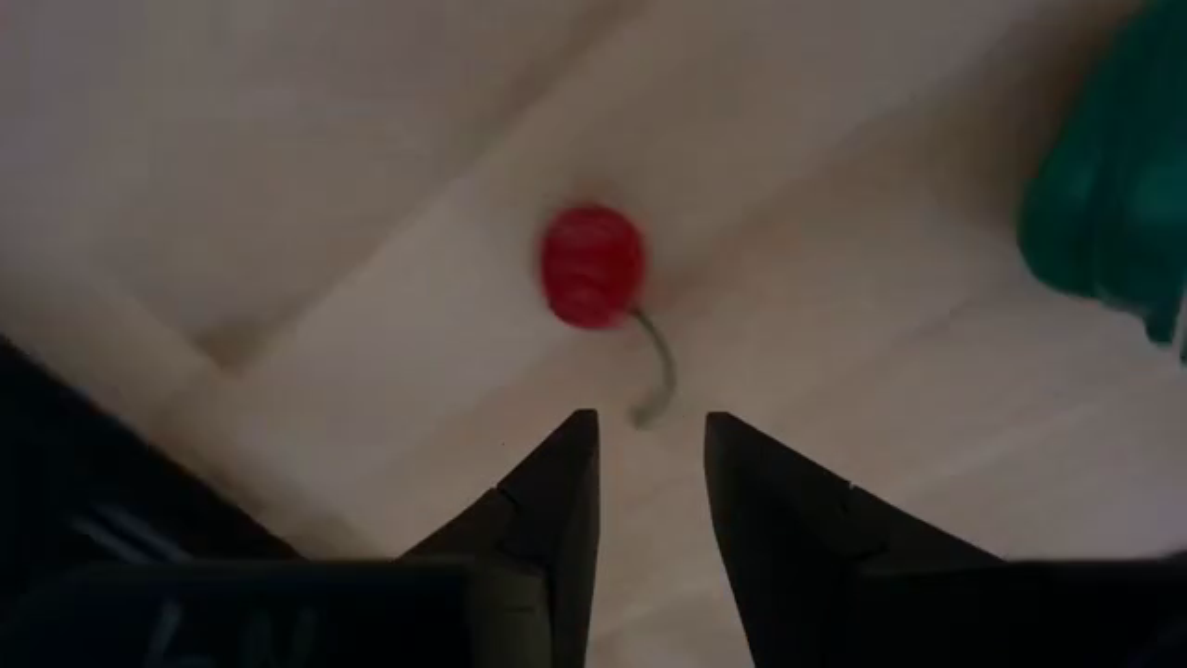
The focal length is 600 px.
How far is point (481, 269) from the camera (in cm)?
14.1
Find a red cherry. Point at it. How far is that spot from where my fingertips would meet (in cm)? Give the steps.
Where the fingertips would meet: at (653, 444), depth ≈ 11.0 cm
Red cherry: at (594, 264), depth ≈ 12.5 cm
Forward = object depth − fingertip depth = 12.5 − 11.0 = 1.5 cm
Right of the fingertips ≈ -1.1 cm
Down from the fingertips ≈ -3.5 cm
Straight-line distance = √(forward² + right² + down²) = √(1.5² + (-1.1)² + (-3.5)²) = 4.0 cm
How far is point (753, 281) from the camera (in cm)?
13.7
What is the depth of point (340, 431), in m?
0.170
